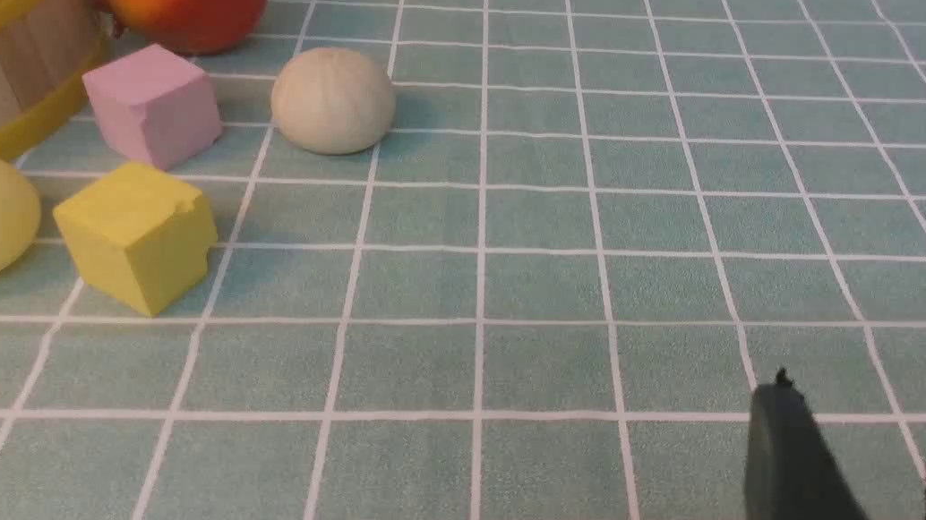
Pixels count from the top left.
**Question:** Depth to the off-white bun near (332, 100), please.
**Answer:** 34.5 centimetres

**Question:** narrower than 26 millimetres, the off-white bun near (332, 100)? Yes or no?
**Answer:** no

